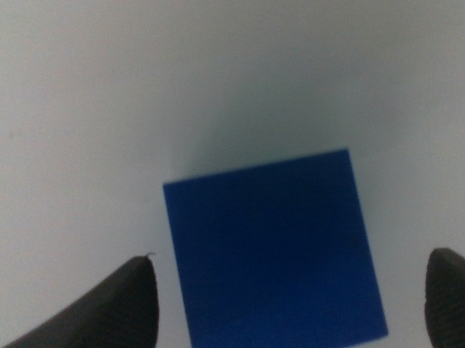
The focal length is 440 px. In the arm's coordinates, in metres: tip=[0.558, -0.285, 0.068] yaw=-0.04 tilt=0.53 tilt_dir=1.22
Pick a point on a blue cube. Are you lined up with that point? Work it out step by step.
Blue cube: at (279, 285)
Where the gripper would land: (280, 273)
Gap right in the image ≈ 0.000 m
Gap up in the image ≈ -0.004 m
Image right, in the arm's axes = (cos(yaw), sin(yaw)) = (cos(-0.04), sin(-0.04)) = (0.999, -0.040)
Image up, in the arm's axes = (-sin(yaw), cos(yaw)) = (0.040, 0.999)
Move = gap right * image right + gap up * image up = 0.000 * (0.999, -0.040) + (-0.004) * (0.040, 0.999) = (0.000, -0.004) m
Goal = tip + move = (0.558, -0.285) + (0.000, -0.004) = (0.558, -0.289) m
Distance to move = sqrt(0.000^2 + (-0.004)^2) = 0.004 m
Lined up (within 0.02 m)? 0.004 < 0.02, so yes
